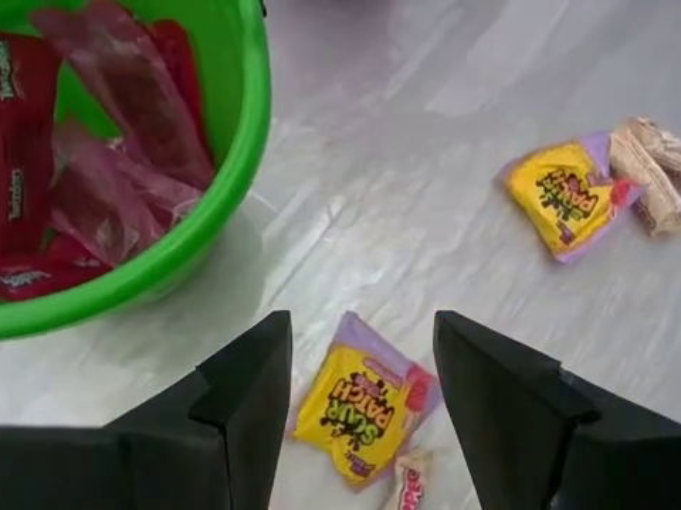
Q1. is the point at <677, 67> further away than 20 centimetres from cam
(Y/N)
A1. Y.

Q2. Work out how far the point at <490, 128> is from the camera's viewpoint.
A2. About 32.7 centimetres.

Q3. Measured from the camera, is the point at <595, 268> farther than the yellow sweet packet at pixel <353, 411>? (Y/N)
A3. Y.

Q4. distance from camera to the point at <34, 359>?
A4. About 23.7 centimetres.

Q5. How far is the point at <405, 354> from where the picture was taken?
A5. About 27.1 centimetres.

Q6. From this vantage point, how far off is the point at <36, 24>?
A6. About 20.1 centimetres.

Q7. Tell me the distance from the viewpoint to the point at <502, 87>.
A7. About 33.9 centimetres.

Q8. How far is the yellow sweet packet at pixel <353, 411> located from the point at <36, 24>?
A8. About 23.8 centimetres.

